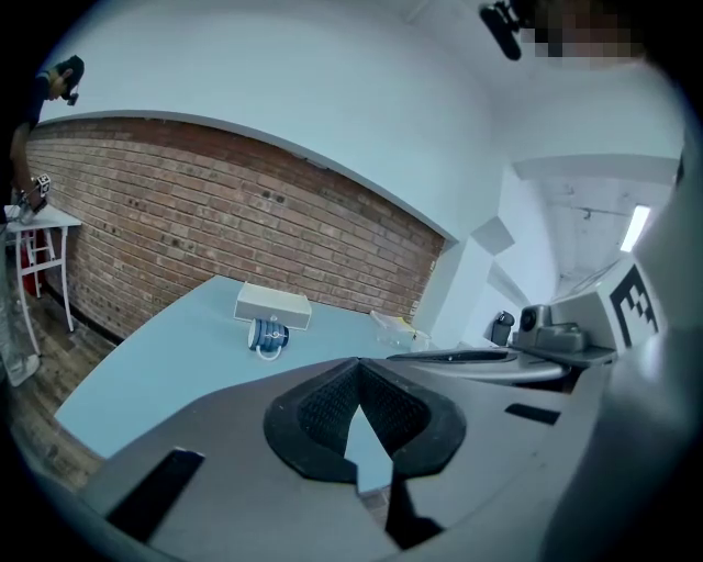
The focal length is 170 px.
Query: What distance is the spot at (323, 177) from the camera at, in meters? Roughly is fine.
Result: 0.74 meters from the camera.
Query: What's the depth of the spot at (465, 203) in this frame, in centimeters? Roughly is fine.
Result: The camera is 91 centimeters from the spot at (465, 203).
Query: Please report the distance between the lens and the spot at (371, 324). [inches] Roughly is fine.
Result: About 34 inches from the camera.
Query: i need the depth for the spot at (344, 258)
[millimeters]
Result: Roughly 878 millimeters from the viewpoint.
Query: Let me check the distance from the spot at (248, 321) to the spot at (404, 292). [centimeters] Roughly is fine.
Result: I get 91 centimeters.
